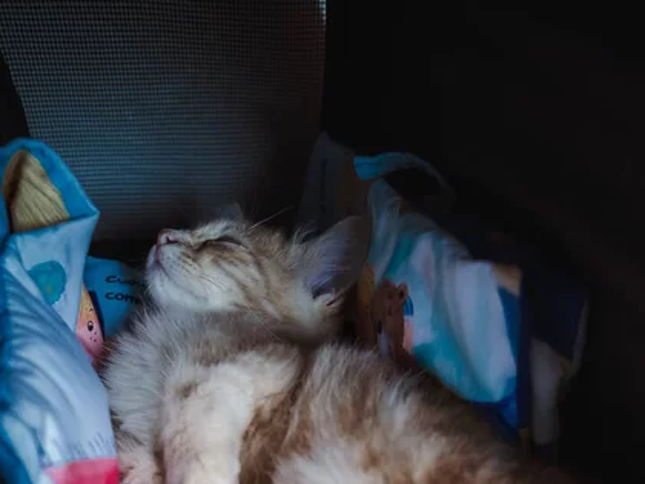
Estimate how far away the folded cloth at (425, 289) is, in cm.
39.0
